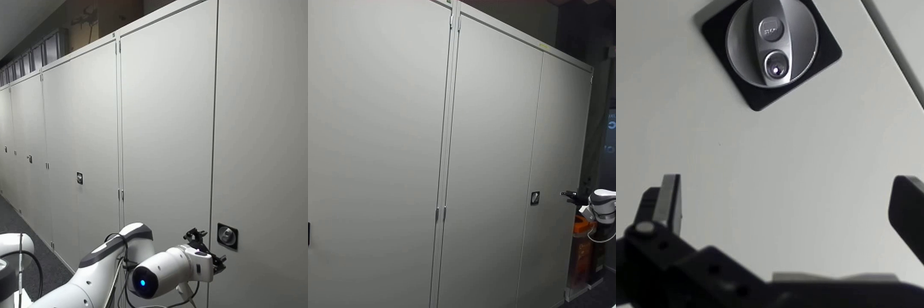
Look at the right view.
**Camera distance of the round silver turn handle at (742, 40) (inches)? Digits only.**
12.2

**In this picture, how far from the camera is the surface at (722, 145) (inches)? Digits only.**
13.1

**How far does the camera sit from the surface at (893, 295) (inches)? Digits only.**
3.5

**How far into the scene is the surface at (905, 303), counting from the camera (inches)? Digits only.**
3.4

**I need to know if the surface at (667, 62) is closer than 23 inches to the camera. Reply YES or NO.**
YES.

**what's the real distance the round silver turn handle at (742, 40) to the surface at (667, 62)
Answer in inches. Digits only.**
2.6

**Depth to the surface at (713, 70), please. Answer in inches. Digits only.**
12.5

